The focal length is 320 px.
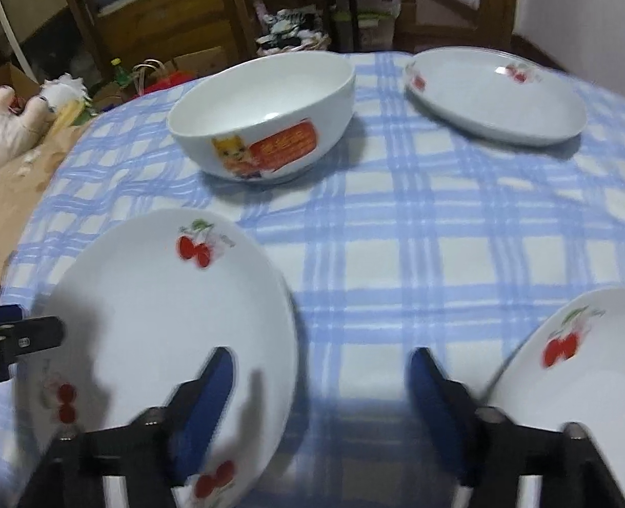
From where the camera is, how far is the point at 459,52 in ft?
0.92

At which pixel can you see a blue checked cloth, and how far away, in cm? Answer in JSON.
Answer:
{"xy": [425, 247], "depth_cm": 16.0}

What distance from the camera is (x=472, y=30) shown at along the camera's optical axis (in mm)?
1408

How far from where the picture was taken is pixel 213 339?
161 millimetres

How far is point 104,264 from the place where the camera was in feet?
0.60

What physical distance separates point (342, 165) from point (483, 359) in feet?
0.51

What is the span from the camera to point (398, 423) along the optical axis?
0.12m

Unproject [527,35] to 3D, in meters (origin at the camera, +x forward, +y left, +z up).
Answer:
(1.257, -1.299, 1.382)

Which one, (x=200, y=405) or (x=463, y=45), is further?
(x=463, y=45)

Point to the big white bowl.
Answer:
[262, 119]

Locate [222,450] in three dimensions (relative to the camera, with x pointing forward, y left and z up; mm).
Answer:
(124, 43, -92)

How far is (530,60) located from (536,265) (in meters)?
2.04

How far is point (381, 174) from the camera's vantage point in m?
0.19

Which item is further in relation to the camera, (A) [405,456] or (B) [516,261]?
(B) [516,261]

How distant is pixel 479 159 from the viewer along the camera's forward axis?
19.5cm

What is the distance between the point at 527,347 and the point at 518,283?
1.84 inches

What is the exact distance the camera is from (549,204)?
154 mm

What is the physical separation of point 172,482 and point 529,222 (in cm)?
20.1

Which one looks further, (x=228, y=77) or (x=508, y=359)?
(x=228, y=77)
